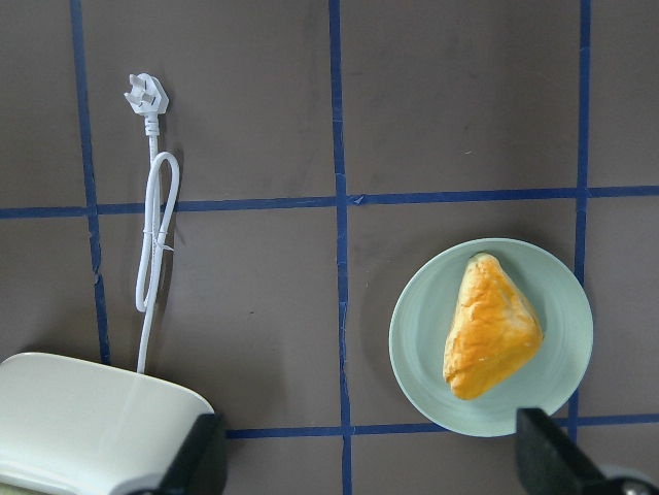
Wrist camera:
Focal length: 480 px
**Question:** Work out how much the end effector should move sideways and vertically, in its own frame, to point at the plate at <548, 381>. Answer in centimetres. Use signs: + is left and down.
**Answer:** (-20.4, 10.5)

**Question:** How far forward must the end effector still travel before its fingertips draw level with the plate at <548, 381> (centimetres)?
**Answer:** 30.9

